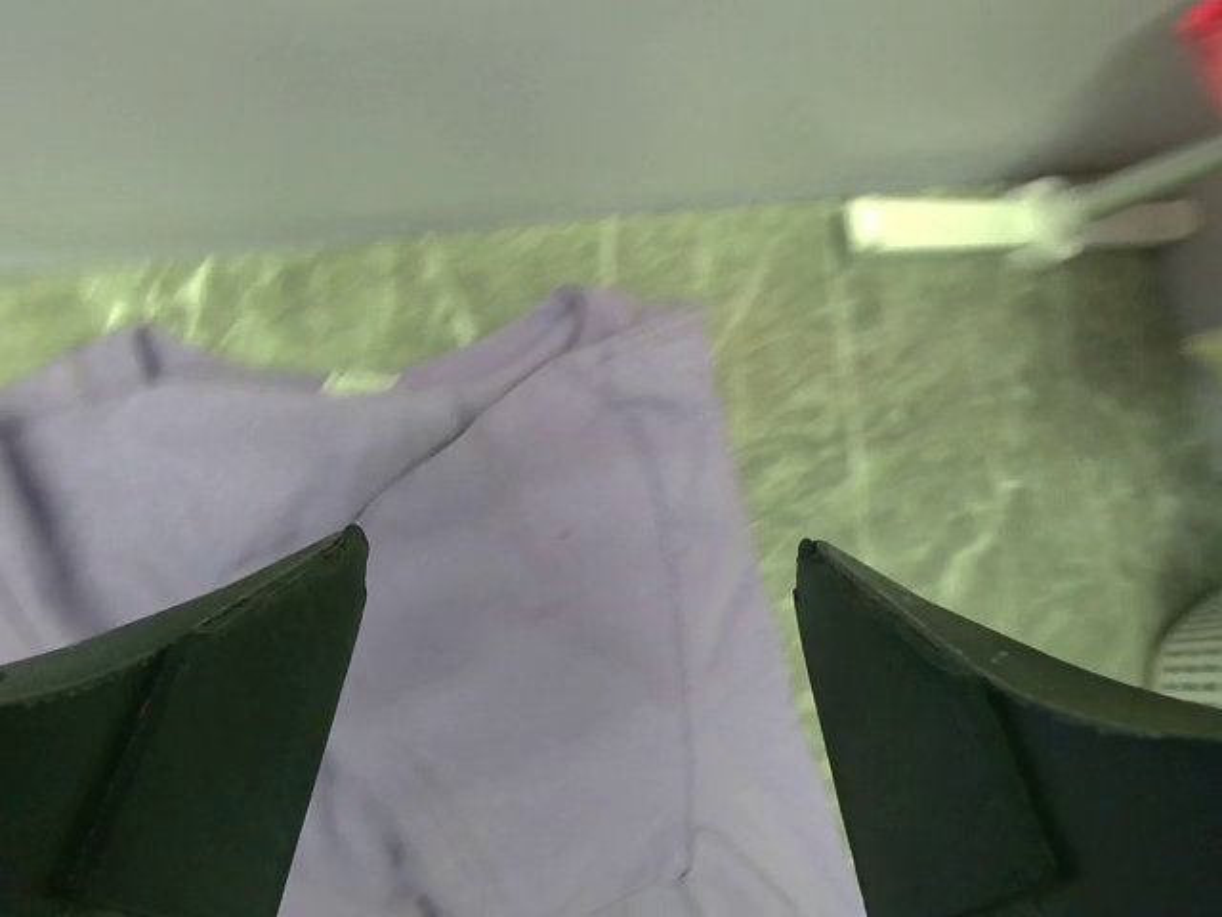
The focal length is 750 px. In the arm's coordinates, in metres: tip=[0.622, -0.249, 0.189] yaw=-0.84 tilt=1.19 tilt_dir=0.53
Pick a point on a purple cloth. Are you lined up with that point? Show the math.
Purple cloth: at (566, 736)
Going straight down, the gripper lands at: (402, 602)
Gap right in the image ≈ 0.072 m
Gap up in the image ≈ -0.051 m
Image right, in the arm's axes = (cos(yaw), sin(yaw)) = (cos(-0.84), sin(-0.84)) = (0.667, -0.745)
Image up, in the arm's axes = (-sin(yaw), cos(yaw)) = (0.745, 0.667)
Move = gap right × image right + gap up × image up = 0.072 × (0.667, -0.745) + (-0.051) × (0.745, 0.667) = (0.010, -0.088) m
New position = tip + move = (0.622, -0.249) + (0.010, -0.088) = (0.632, -0.337) m
Distance to move = √(0.010² + (-0.088)²) = 0.089 m
Lined up (within 0.02 m)? 0.089 ≥ 0.02, so no
